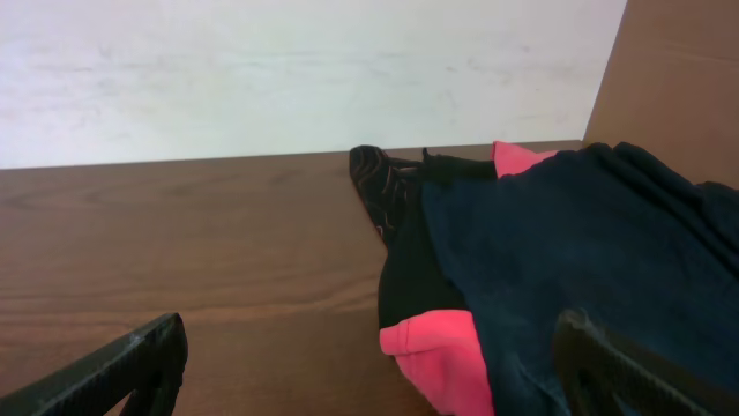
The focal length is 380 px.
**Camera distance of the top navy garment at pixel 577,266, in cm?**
33.0 cm

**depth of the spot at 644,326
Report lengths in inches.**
10.7 in

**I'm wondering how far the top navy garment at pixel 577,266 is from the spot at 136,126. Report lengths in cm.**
59.0 cm

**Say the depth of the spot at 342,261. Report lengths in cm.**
38.2 cm

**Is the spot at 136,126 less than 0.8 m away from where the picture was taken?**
Yes

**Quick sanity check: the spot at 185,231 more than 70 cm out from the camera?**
No

